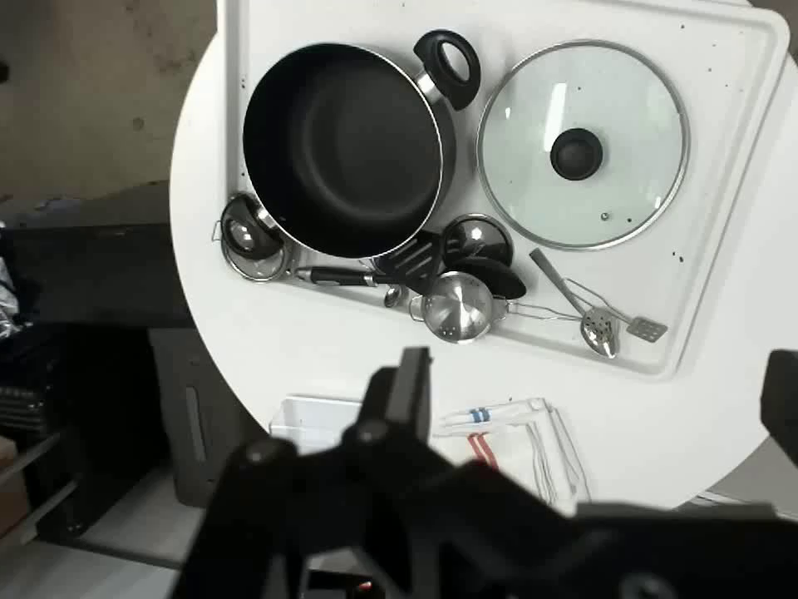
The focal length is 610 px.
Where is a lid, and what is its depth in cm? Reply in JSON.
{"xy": [617, 146], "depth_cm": 72.0}
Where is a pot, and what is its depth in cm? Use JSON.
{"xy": [345, 150], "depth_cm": 80.5}
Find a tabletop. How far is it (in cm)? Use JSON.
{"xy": [790, 207], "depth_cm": 70.6}
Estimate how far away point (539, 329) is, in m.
0.84
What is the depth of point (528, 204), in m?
0.77
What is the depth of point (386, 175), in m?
0.80
